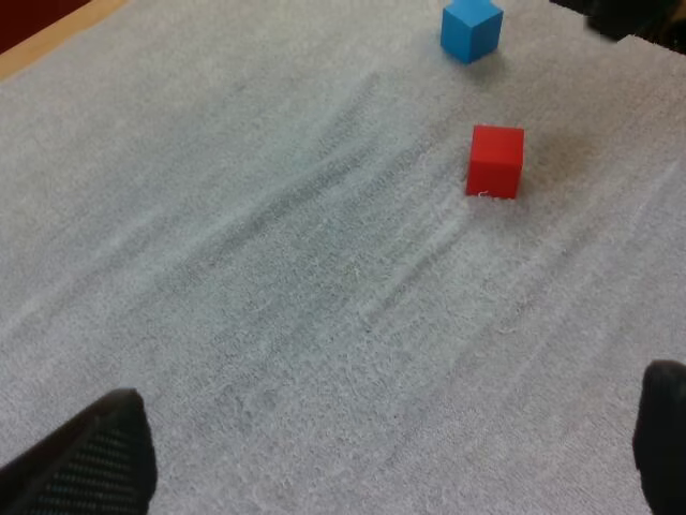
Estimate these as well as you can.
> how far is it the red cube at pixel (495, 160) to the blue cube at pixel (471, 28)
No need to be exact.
16 cm
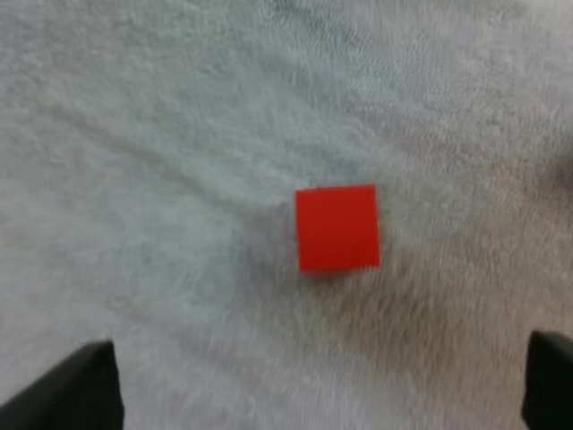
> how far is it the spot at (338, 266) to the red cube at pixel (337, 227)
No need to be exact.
2 cm
